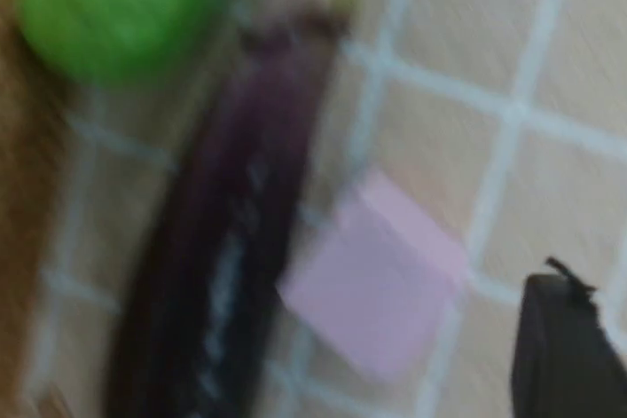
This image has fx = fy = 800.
Question: If the dark purple eggplant were shoved straight toward the pink foam cube at x=376, y=275, which way would it slide in the camera's view, right or left?
1: left
2: right
Answer: 2

Question: Reading the image from its left edge, does the dark purple eggplant come later than the pink foam cube at x=376, y=275?
1: yes
2: no
Answer: 2

